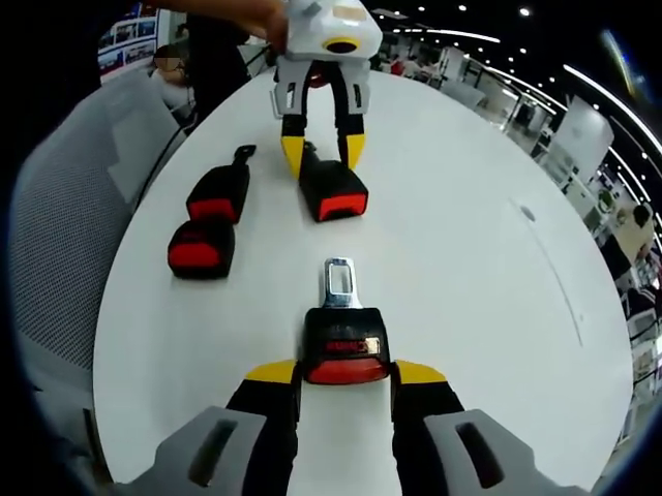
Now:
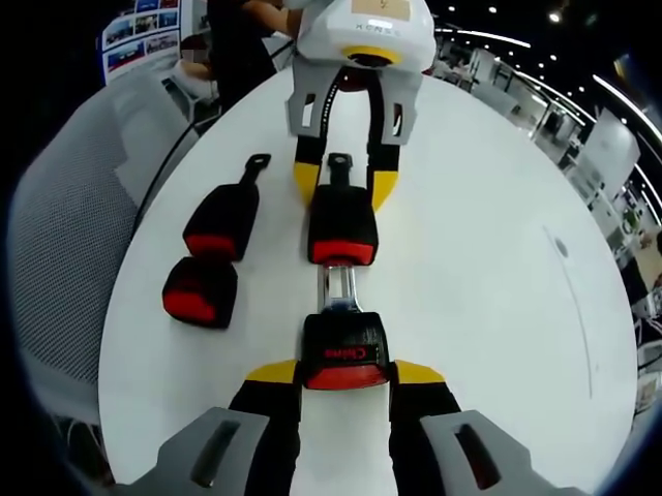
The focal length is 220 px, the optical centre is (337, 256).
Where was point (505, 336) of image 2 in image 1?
[480, 280]
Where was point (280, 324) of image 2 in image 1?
[275, 271]
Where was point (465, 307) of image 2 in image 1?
[438, 254]
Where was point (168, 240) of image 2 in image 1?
[166, 217]
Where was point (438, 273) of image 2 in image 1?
[409, 228]
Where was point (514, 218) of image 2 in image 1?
[479, 189]
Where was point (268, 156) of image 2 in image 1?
[253, 147]
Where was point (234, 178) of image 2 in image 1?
[226, 162]
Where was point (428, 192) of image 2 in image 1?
[396, 169]
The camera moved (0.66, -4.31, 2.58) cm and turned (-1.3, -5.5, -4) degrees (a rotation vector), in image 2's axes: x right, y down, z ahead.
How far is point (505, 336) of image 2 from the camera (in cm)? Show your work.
Same point in image 1: (480, 280)
Lens distortion: too large to triangulate
Estimated depth ≈ 15.2 cm
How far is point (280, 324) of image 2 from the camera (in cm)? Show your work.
Same point in image 1: (275, 271)
Lens distortion: small
Corrected for the turn = (275, 271) rotated by (1.3, 5.5, 4) degrees = (297, 262)
Disparity in y = 262 - 324 = -62 px
Pixels from centre = 262 - 256 = 6 px
Depth = (focal length · move down - pixels from centre · move ahead) / disparity = (220 · (-4.31) - 6 · 2.58) / (-62) = (-948.2 - 15.48) / (-62) = -963.68 / (-62) = 15.5 cm
